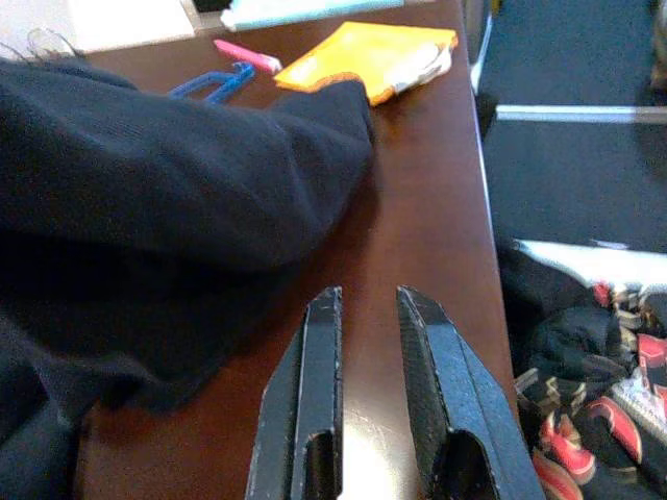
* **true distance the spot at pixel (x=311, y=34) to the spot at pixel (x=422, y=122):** 23.3 centimeters
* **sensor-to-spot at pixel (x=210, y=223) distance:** 16.2 centimeters
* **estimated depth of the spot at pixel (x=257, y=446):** 6.5 centimeters
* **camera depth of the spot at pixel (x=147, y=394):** 20.4 centimeters
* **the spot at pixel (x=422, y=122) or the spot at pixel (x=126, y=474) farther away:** the spot at pixel (x=422, y=122)
